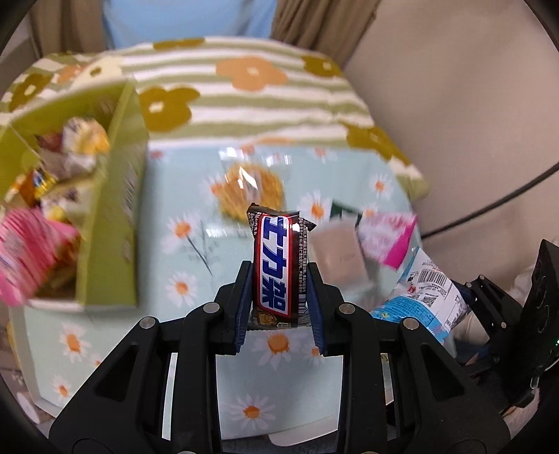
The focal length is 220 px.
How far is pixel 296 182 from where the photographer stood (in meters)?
0.333

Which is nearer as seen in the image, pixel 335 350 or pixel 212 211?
pixel 335 350

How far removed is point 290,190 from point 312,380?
0.273m

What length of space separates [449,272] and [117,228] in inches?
37.88

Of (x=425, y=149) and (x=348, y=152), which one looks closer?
(x=348, y=152)

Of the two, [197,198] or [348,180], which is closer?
[197,198]

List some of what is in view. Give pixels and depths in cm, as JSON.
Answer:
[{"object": "chocolate bar", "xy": [278, 265], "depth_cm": 10.6}, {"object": "table", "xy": [196, 265], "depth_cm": 24.5}]

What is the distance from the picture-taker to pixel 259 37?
3.403 ft

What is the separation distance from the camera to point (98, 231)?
0.435 ft

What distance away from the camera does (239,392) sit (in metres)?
0.187

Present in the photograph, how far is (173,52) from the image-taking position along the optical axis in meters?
0.683

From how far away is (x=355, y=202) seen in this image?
0.346 metres

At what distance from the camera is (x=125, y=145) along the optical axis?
0.602ft

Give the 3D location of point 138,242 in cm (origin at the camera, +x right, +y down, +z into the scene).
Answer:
(-18.2, 3.6, 23.5)

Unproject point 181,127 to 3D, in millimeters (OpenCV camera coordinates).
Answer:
(-288, -256, 550)

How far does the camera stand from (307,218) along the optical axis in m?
0.310

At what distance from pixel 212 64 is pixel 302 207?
780 mm

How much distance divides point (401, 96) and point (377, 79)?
208 millimetres
